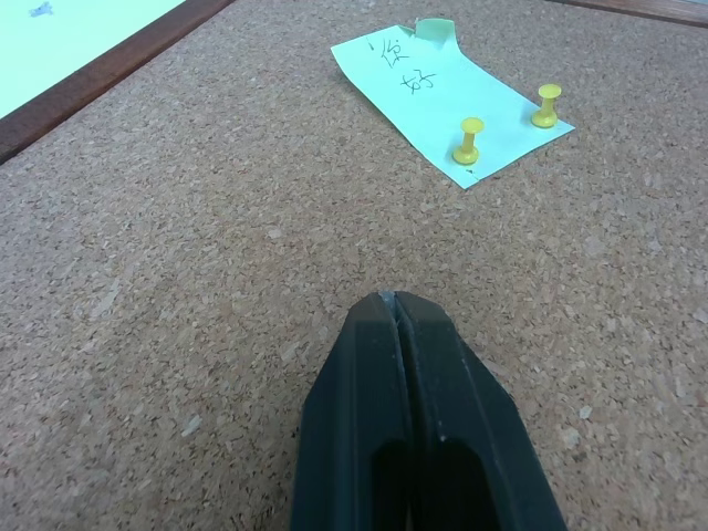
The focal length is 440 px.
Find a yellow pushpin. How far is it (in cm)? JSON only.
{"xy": [466, 154], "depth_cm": 13.3}
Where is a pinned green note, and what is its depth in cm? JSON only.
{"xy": [414, 74], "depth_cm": 16.4}
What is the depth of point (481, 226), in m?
0.120
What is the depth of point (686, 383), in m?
0.093
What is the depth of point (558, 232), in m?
0.118
